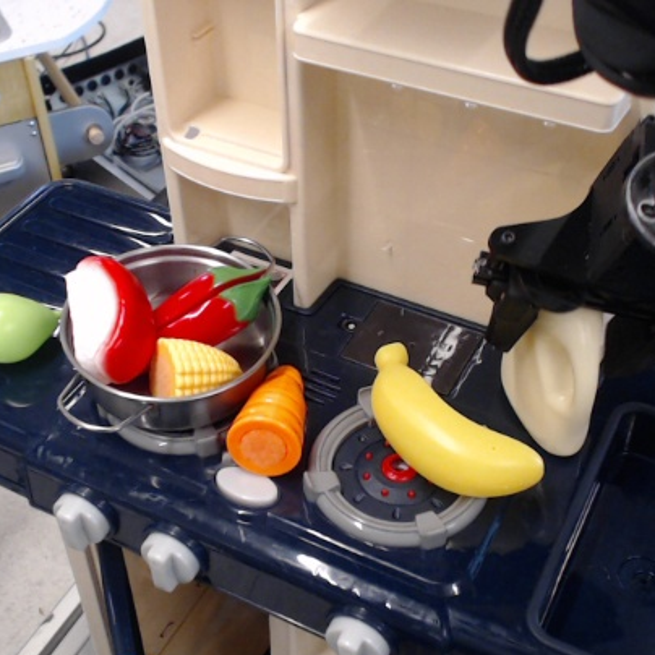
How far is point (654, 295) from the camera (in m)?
0.359
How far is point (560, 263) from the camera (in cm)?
35.9
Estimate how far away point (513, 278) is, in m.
0.369
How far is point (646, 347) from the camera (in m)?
0.391
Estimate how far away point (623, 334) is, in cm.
41.6
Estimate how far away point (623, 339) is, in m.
0.415
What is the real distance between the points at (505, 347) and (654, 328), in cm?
6.0
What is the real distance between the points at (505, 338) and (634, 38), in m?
0.200
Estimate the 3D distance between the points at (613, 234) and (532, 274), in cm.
3.6
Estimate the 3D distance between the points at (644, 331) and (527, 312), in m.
0.055
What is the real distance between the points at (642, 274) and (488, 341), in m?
0.079
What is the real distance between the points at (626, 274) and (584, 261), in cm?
1.9
